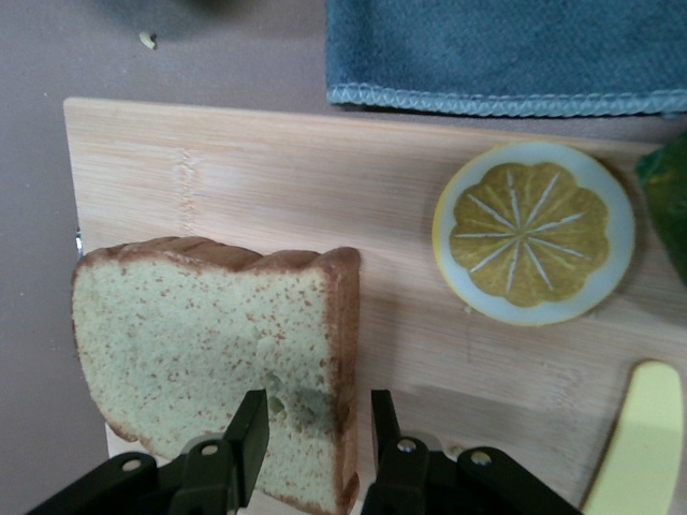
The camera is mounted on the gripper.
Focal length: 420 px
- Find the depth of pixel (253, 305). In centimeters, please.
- 15.8 centimetres
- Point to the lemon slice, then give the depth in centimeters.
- (532, 231), 12.9 centimetres
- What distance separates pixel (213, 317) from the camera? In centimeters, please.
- 16.8 centimetres
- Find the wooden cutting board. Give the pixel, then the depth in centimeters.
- (267, 181), 16.2 centimetres
